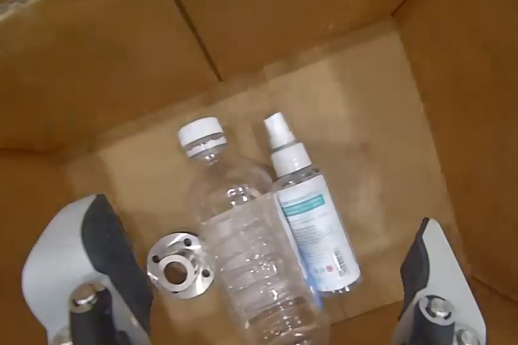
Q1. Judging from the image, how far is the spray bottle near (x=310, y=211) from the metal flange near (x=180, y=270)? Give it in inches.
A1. Around 4.5 inches, point to point.

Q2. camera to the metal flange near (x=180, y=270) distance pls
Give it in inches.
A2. That's 9.3 inches.

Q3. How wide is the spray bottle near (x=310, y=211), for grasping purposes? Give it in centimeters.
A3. I'd say 3.3 centimeters.

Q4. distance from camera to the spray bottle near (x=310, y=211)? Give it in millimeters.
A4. Close to 195 millimeters.

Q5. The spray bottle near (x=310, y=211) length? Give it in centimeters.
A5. I make the spray bottle near (x=310, y=211) about 12.7 centimeters.

